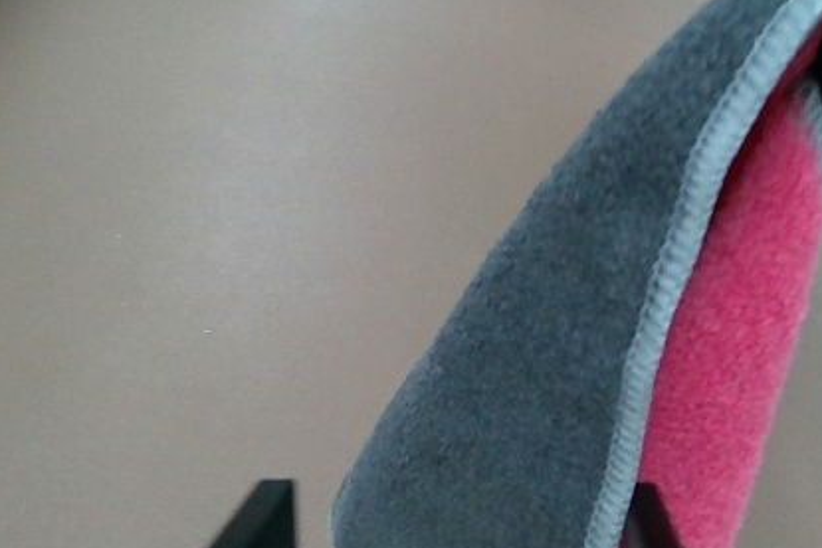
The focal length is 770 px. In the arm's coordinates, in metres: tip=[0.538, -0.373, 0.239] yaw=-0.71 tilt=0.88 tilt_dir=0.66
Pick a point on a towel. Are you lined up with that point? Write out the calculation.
Towel: at (561, 392)
Spot straight below the gripper: (445, 545)
Offset right in the image ~ 0.014 m
Offset up in the image ~ 0.010 m
Image right, in the arm's axes = (cos(yaw), sin(yaw)) = (cos(-0.71), sin(-0.71)) = (0.758, -0.652)
Image up, in the arm's axes = (-sin(yaw), cos(yaw)) = (0.652, 0.758)
Move = offset right * image right + offset up * image up = 0.014 * (0.758, -0.652) + 0.010 * (0.652, 0.758) = (0.017, -0.002) m
Goal = tip + move = (0.538, -0.373) + (0.017, -0.002) = (0.555, -0.375) m
Distance to move = sqrt(0.017**2 + (-0.002)**2) = 0.017 m
Lined up (within 0.02 m)? 0.017 < 0.02, so yes
